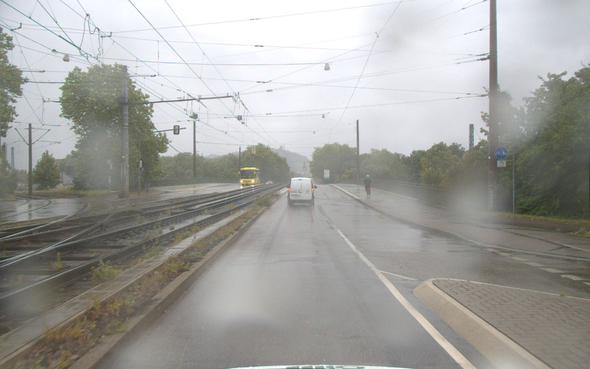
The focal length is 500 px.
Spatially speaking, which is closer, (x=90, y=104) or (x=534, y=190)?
(x=534, y=190)

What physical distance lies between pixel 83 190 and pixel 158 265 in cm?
5607

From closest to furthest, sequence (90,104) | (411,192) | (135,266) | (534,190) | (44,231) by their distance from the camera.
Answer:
(135,266), (44,231), (534,190), (411,192), (90,104)

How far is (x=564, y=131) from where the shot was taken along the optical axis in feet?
64.6

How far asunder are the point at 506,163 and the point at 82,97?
50.0m

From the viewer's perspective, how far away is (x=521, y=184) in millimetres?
26172

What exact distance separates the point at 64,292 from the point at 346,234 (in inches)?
379

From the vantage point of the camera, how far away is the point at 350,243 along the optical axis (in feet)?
42.7

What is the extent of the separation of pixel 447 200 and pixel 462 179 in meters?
3.43

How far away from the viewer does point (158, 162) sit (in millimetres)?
64005

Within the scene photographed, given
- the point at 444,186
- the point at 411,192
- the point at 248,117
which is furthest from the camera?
the point at 411,192

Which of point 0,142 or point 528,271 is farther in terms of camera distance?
point 0,142

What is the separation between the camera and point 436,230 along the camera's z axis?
54.0 ft

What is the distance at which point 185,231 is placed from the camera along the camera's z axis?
12.5 meters

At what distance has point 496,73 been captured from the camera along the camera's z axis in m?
25.3

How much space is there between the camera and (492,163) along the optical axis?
2542 cm

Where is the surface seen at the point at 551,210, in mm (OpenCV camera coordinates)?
(11540, 1273, 22762)

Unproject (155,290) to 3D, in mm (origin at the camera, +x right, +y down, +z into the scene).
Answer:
(-1851, 1328, 6352)

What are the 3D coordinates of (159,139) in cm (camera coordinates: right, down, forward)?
(-1677, -475, 5937)

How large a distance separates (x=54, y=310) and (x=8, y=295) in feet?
6.68

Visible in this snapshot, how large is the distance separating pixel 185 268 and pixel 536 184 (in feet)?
63.9

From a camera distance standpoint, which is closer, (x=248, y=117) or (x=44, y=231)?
(x=44, y=231)

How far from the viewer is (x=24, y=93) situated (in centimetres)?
4225
